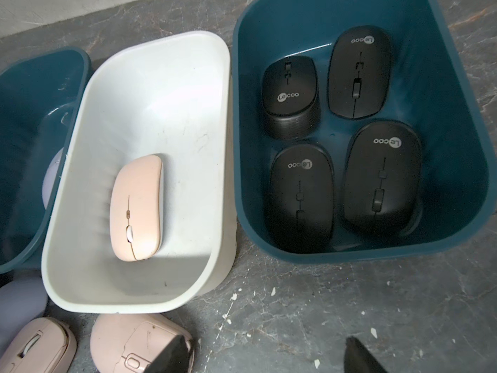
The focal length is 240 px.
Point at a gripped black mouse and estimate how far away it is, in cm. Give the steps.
Pixel: (383, 171)
Opposite edges: (376, 234), (388, 121)
Span in the image = sqrt((388 - 376)^2 + (234 - 121)^2) = 114 px
Actual span ≈ 8.8 cm
Depth = focal length * actual span / span in the image = 240 * 8.8 / 114 = 18.5 cm
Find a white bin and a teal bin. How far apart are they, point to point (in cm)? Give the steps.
White bin: pixel (157, 100), depth ≈ 28.5 cm
Teal bin: pixel (279, 30), depth ≈ 24.8 cm
Offset across the image ≈ 15.4 cm
Depth offset = 28.5 - 24.8 = 3.7 cm
Straight-line distance = sqrt(offset across the image^2 + depth offset^2) = sqrt(15.4^2 + 3.7^2) = 15.8 cm
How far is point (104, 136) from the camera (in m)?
0.257
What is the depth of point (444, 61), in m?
0.170
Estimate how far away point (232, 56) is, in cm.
20.8
